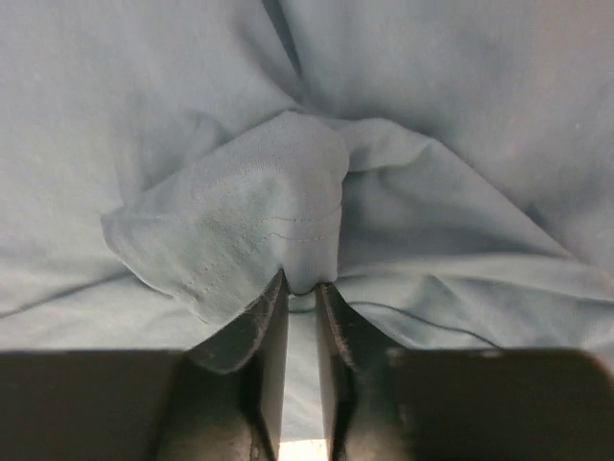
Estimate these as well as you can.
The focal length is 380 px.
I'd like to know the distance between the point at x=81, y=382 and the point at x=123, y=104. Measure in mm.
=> ~155 mm
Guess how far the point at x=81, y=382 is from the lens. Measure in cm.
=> ~3 cm
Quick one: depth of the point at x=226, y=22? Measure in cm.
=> ~15 cm
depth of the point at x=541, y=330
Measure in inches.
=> ~6 in
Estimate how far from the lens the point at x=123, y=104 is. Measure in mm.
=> ~159 mm
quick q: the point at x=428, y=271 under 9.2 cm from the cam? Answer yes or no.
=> no
